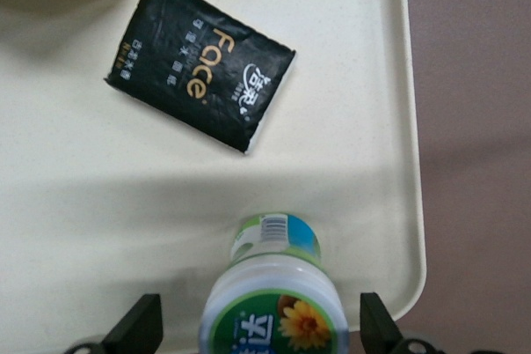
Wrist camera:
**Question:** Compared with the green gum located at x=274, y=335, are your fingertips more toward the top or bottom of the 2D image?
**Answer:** top

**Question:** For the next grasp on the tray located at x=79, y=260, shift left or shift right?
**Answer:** left

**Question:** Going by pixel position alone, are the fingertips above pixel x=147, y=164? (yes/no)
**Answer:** no

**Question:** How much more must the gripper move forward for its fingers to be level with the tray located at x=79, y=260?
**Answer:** around 45 mm

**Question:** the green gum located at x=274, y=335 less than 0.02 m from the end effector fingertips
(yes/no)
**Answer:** no

